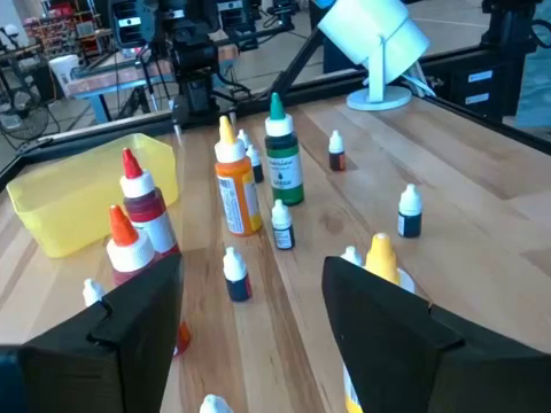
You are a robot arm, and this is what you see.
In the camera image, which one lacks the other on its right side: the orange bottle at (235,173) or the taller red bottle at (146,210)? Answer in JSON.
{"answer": "the orange bottle"}
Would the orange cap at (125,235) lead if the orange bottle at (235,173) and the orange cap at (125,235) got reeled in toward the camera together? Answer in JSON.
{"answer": "yes"}
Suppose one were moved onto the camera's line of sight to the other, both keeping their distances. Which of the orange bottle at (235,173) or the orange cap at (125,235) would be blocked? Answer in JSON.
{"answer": "the orange bottle"}
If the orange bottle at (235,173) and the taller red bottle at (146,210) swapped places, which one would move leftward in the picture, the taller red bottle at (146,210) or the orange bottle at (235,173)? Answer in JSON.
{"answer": "the orange bottle"}
